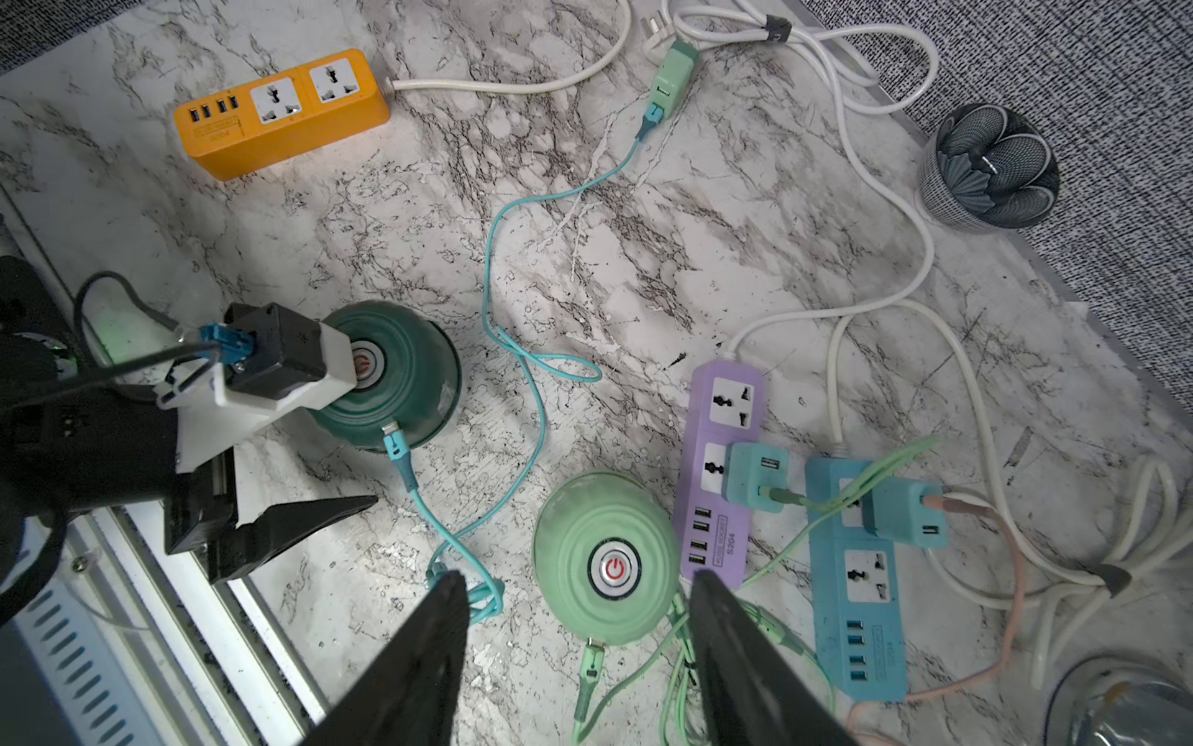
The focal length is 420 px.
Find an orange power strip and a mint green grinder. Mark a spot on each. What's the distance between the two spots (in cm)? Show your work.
Orange power strip: at (275, 117), depth ≈ 35.3 cm
Mint green grinder: at (606, 550), depth ≈ 22.6 cm
Gap across the image ≈ 39.7 cm
Depth gap = 35.3 - 22.6 = 12.7 cm
Total distance = sqrt(gap across the image^2 + depth gap^2) = sqrt(39.7^2 + 12.7^2) = 41.7 cm
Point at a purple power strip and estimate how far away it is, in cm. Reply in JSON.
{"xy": [727, 402], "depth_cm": 34.1}
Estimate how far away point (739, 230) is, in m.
0.402
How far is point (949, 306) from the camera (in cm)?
40.5
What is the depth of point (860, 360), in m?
0.385
